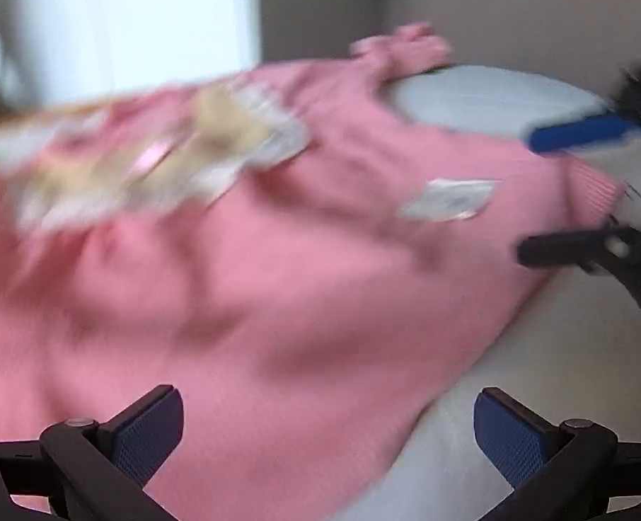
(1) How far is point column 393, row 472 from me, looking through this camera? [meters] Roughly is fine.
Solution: 0.18m.
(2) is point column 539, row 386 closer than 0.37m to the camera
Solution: Yep.
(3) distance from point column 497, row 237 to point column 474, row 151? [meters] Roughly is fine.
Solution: 0.10m.
